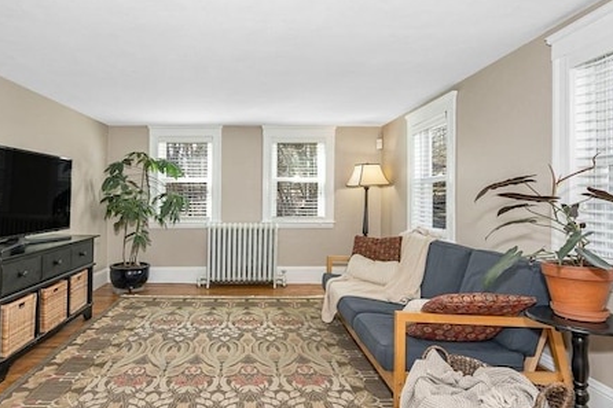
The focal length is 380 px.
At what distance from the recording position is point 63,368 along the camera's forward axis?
2538 millimetres

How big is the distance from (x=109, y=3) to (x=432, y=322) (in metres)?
2.45

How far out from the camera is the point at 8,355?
7.70 ft

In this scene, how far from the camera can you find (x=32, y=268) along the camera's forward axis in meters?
2.66

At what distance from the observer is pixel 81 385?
233 cm

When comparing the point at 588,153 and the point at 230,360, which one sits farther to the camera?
the point at 230,360

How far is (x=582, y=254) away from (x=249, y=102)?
3.15 m

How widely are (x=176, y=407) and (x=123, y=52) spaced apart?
241 cm

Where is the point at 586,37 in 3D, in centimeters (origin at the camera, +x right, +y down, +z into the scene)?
(152, -91, 226)

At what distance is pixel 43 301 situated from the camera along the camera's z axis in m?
2.78

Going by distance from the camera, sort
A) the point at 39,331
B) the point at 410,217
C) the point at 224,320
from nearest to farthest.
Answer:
the point at 39,331 → the point at 224,320 → the point at 410,217

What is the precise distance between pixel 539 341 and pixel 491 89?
6.18 feet

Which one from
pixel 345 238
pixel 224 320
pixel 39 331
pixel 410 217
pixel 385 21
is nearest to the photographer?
pixel 385 21

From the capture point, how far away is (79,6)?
1948 millimetres

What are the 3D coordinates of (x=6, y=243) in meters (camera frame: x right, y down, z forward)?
(-2.50, 0.33, 2.87)

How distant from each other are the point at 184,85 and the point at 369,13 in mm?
1913

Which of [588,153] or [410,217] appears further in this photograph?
[410,217]

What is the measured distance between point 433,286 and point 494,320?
110 cm

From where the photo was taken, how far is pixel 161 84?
3.35 metres

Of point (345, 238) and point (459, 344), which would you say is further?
point (345, 238)

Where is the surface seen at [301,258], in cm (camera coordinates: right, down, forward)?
(-10, 79, 548)

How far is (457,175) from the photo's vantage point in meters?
3.66

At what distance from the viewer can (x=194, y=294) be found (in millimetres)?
4656
